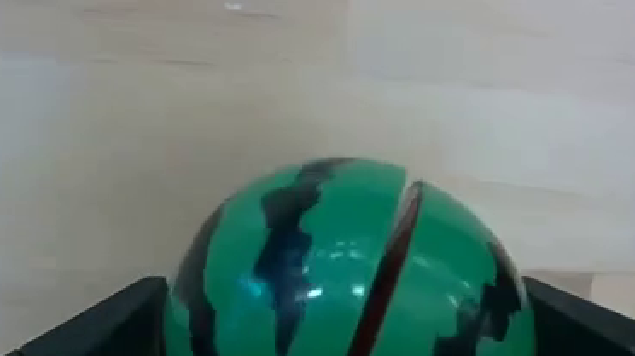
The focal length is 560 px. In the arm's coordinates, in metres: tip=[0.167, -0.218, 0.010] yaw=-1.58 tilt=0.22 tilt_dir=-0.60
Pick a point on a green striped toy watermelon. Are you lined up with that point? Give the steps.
Green striped toy watermelon: at (343, 334)
Spot straight below the gripper: (354, 298)
Offset right in the picture ≈ -0.009 m
Offset up in the picture ≈ 0.007 m, after correcting for the viewing angle (in raw pixels, the point is below the landing spot)
Picture right, in the arm's axes = (cos(yaw), sin(yaw)) = (cos(-1.58), sin(-1.58)) = (-0.009, -1.000)
Picture up, in the arm's axes = (-sin(yaw), cos(yaw)) = (1.000, -0.009)
Move = offset right × picture right + offset up × picture up = -0.009 × (-0.009, -1.000) + 0.007 × (1.000, -0.009) = (0.007, 0.009) m
New position = tip + move = (0.167, -0.218) + (0.007, 0.009) = (0.174, -0.209) m
Distance to move = √(0.007² + 0.009²) = 0.011 m
Lined up (within 0.02 m)? 0.011 < 0.02, so yes
